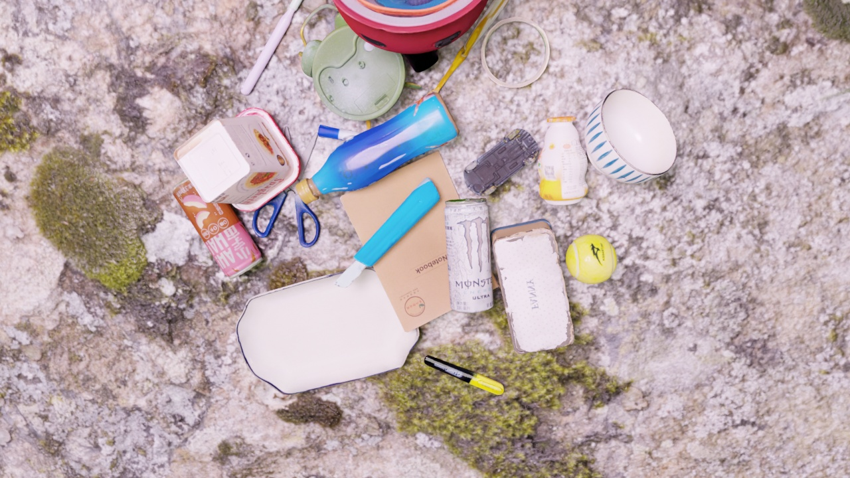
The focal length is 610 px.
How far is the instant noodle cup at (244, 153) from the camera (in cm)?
77.8
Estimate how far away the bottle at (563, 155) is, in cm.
77.2
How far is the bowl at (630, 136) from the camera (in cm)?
74.9
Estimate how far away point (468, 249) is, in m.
0.774
